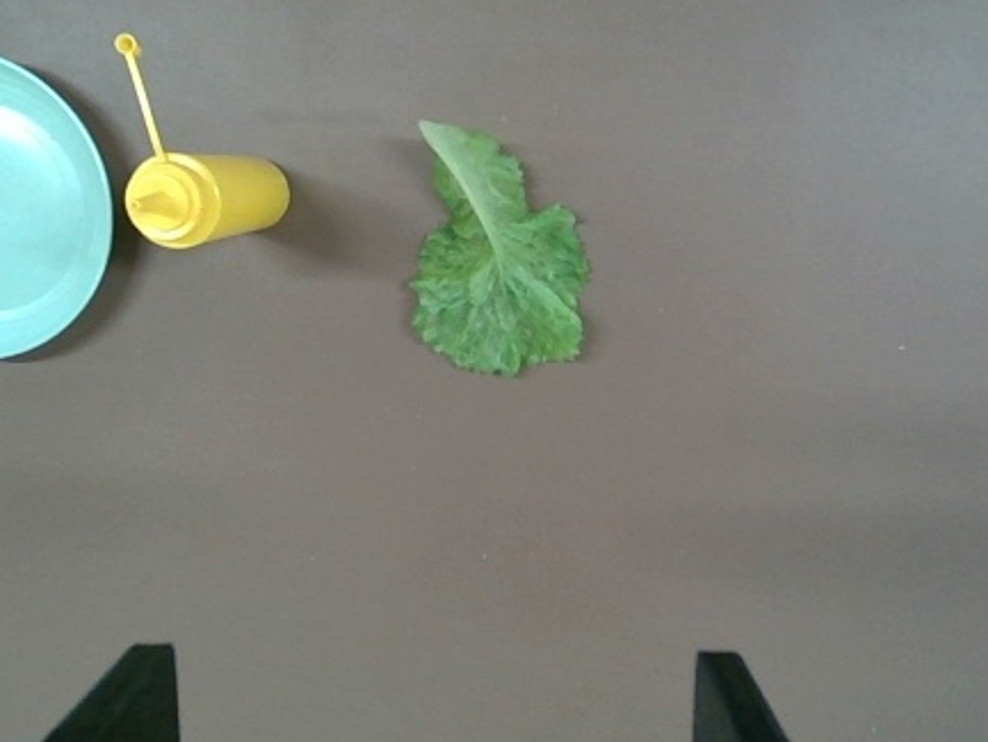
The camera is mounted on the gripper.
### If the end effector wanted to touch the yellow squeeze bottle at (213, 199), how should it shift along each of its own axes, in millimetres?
Move the gripper 132 millimetres left, 101 millimetres up and 295 millimetres forward.

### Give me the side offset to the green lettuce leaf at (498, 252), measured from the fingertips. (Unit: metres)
Looks like 0.012 metres right.

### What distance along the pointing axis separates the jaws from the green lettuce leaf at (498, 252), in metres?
0.403 metres or so.

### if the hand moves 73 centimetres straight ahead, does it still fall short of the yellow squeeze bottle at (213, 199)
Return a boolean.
false

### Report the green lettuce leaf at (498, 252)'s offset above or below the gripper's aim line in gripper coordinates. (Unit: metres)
The up/down offset of the green lettuce leaf at (498, 252) from the tool axis, in the gripper's own frame, is 0.074 metres up.

